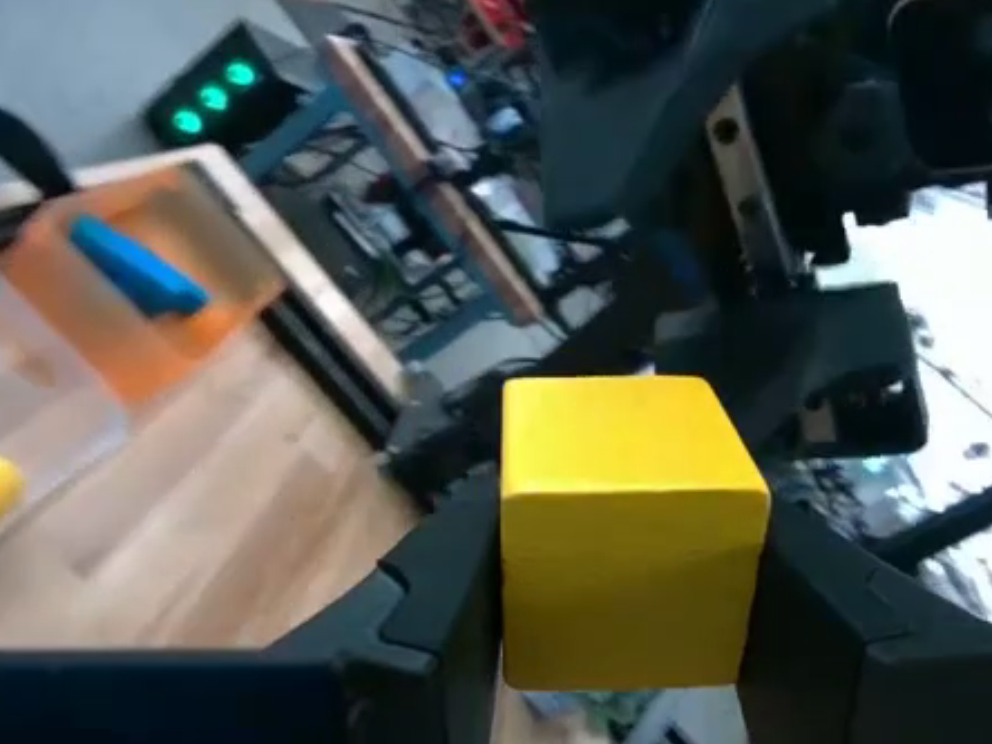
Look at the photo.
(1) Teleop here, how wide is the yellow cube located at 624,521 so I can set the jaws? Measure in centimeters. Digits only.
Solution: 3.0
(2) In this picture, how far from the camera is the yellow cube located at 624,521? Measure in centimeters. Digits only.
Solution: 8.3
